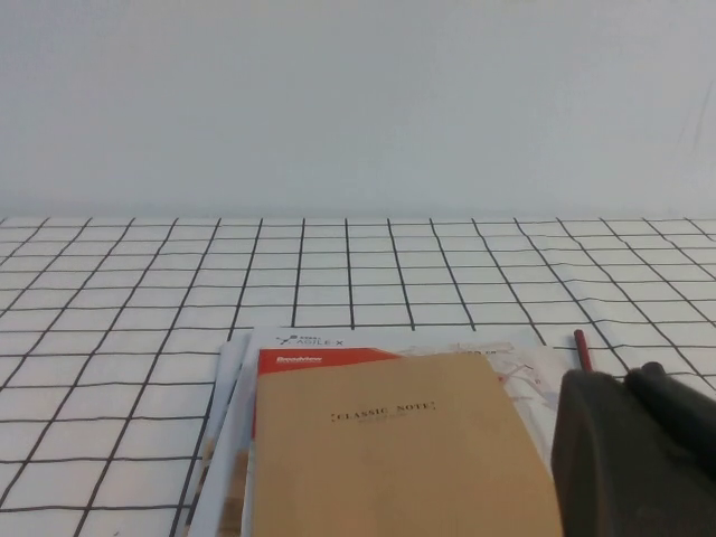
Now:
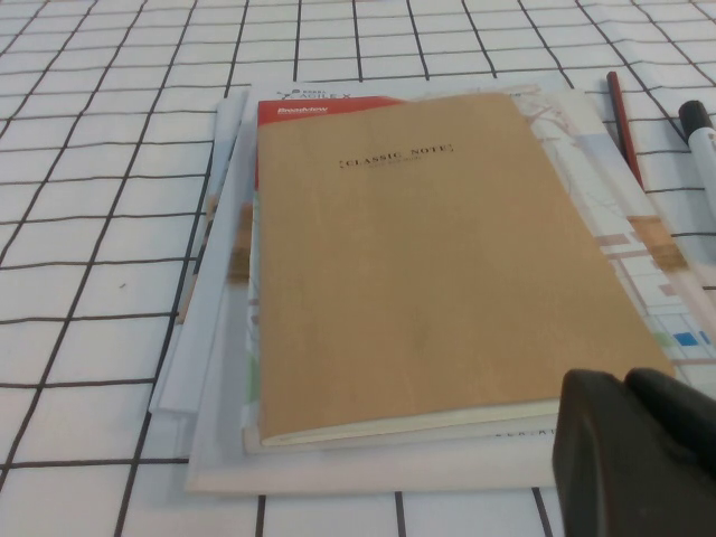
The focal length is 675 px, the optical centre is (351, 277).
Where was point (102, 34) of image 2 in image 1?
[120, 274]
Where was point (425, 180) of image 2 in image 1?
[410, 438]
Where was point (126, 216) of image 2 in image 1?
[126, 459]
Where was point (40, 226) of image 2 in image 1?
[44, 467]
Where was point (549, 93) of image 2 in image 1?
[523, 348]
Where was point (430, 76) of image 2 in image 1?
[415, 326]
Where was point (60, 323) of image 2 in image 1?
out of view
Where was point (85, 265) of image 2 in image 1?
[82, 510]
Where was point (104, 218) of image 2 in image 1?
[105, 461]
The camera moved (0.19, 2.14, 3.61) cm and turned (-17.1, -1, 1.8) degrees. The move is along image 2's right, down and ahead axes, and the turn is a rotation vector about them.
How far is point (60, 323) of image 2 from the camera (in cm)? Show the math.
In image 1: out of view, so can't triangulate
Estimated depth ~ 31.4 cm
